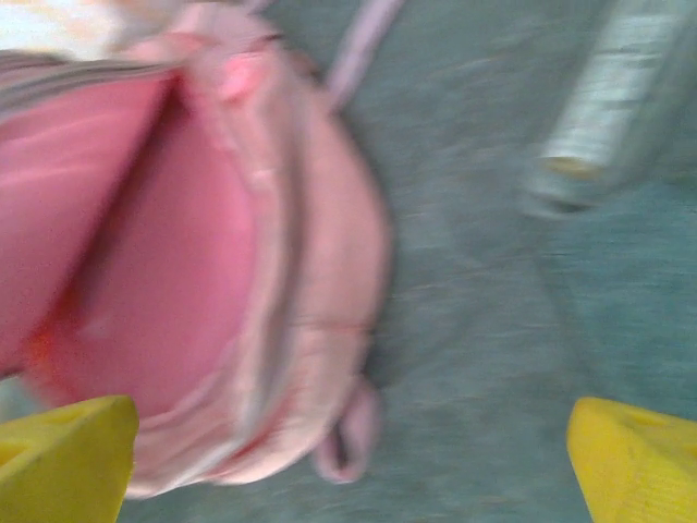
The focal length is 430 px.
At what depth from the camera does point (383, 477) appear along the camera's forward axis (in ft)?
0.86

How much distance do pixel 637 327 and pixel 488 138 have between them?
136mm

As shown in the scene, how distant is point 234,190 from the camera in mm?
301

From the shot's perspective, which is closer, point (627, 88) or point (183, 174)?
point (627, 88)

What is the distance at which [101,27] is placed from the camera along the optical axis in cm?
45.7

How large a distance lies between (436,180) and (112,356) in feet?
0.95

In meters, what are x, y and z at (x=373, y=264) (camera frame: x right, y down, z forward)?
(0.013, 0.004, 0.272)

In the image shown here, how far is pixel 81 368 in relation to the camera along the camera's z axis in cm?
34.9

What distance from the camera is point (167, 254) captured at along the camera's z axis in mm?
342

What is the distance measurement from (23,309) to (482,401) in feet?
1.10

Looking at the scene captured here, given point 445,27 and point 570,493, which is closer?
point 570,493

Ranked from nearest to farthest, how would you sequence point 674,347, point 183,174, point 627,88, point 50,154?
point 674,347, point 627,88, point 50,154, point 183,174

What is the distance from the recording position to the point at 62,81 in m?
0.26

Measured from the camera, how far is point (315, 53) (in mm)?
371

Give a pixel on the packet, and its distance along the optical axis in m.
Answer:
(604, 109), 0.232 m

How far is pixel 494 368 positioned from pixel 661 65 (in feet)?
0.60

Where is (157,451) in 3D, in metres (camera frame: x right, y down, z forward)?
(-0.131, 0.130, 0.283)

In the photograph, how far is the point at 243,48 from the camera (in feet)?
1.08
